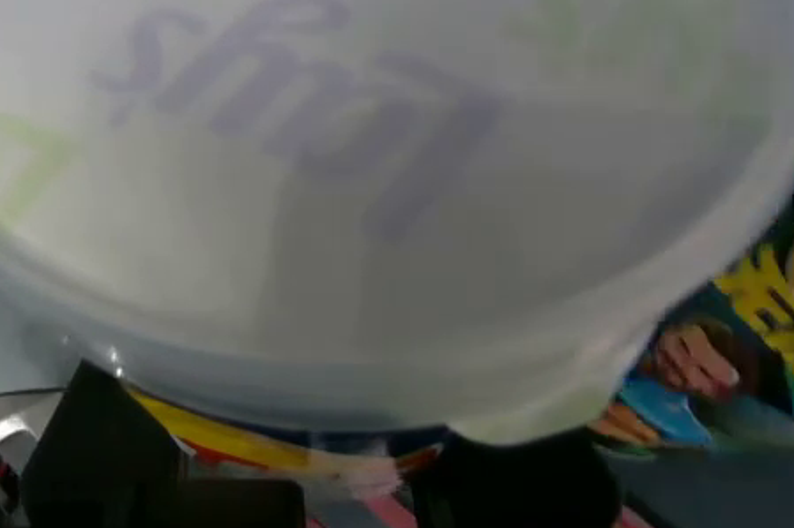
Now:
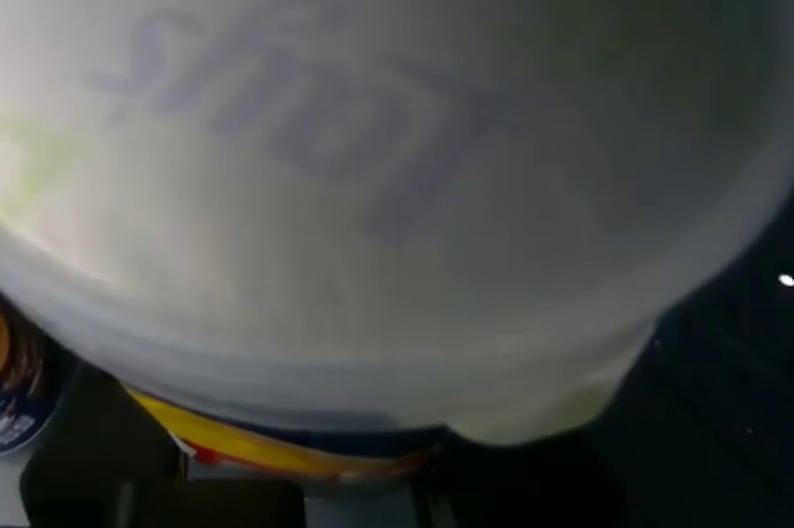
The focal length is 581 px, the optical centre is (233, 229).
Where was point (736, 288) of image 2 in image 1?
out of view
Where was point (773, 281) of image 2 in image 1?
out of view
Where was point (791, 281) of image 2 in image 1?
out of view
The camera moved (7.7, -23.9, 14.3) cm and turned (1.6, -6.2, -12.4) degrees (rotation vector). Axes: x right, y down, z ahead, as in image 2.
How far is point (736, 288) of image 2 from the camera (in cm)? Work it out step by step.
Match in image 1: out of view, so can't triangulate
Depth ≈ 21.7 cm
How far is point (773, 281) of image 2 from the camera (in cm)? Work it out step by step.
Match in image 1: out of view, so can't triangulate
Depth ≈ 20.5 cm
